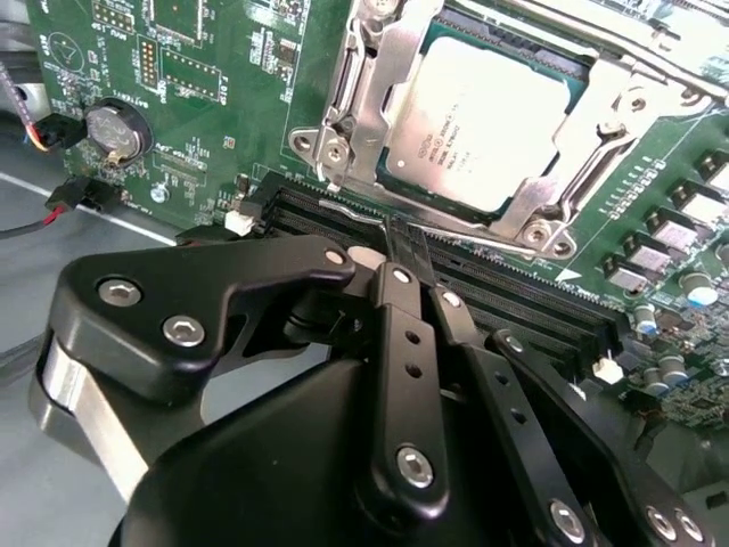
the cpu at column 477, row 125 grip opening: 44 mm
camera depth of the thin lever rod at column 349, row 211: 159 mm
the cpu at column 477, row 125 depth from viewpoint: 123 mm
